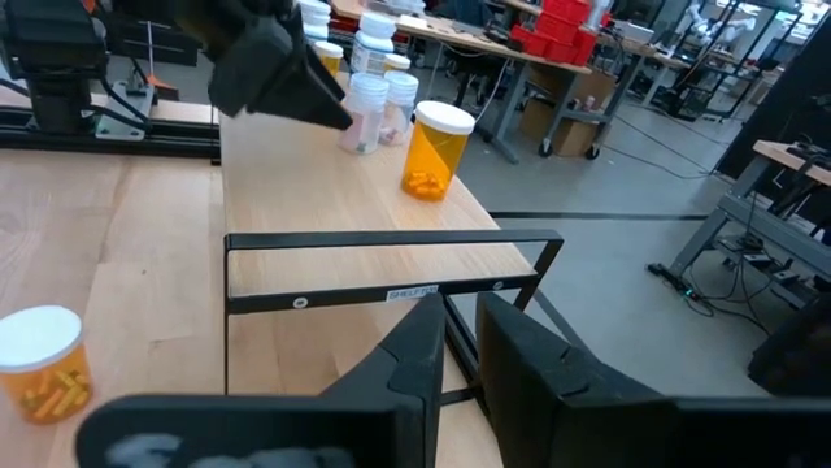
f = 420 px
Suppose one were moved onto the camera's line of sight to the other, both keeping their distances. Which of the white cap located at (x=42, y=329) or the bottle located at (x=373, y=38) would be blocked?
The bottle.
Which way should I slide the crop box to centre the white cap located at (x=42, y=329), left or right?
Left.
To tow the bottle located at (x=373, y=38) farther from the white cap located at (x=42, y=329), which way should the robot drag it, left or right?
Right.
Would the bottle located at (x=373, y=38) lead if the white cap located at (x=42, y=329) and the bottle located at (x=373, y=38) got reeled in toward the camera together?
No.
